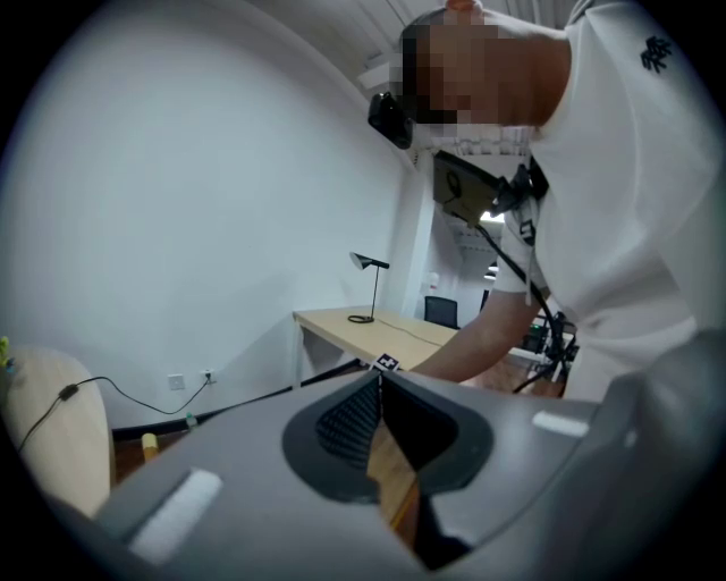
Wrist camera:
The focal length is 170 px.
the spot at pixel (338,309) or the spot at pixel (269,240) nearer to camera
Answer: The spot at pixel (269,240).
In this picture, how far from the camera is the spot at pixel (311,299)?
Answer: 1181 mm.
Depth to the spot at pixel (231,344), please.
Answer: 795 mm.
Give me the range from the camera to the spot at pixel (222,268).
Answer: 717 mm.
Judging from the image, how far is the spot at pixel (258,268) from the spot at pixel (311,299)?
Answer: 429 mm.
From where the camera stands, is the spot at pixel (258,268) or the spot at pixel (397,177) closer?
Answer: The spot at pixel (258,268).
